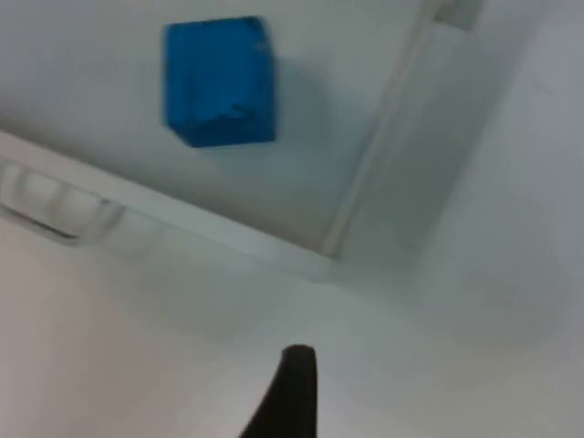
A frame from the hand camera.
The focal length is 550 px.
[request] What's the actual width across the block, in centimeters?
[reply] 5.9
[request] Tell me the distance between the camera and the block. (in centimeters)
[reply] 27.0
